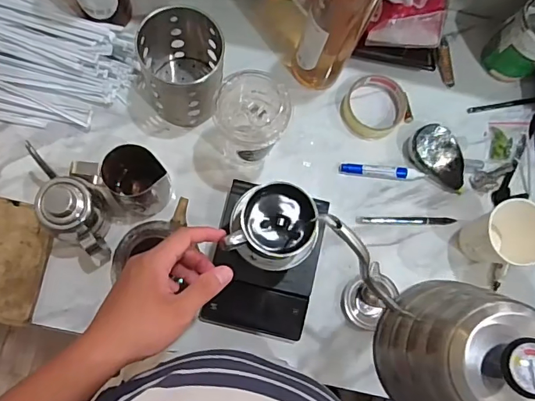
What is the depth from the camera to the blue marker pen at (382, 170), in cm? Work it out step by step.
Edge pixels: (338, 169), (425, 175)
Actual size parallel to the image plane: about 12.0 cm
Apparent size = sqrt((425 - 338)^2 + (175 - 169)^2) = 87 px
Focal length: about 460 px
Distance = focal length * actual size / apparent size = 460 * 12.0 / 87 = 63.4 cm
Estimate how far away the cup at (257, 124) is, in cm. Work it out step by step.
Edge pixels: (252, 70), (252, 165)
Actual size parallel to the image plane: about 11.9 cm
Apparent size = 165 - 70 = 95 px
Distance = focal length * actual size / apparent size = 460 * 11.9 / 95 = 57.6 cm
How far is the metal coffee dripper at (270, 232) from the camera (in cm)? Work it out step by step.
Edge pixels: (228, 228), (320, 227)
Actual size parallel to the image plane: about 9.4 cm
Apparent size = sqrt((320 - 228)^2 + (228 - 227)^2) = 92 px
Distance = focal length * actual size / apparent size = 460 * 9.4 / 92 = 47.0 cm
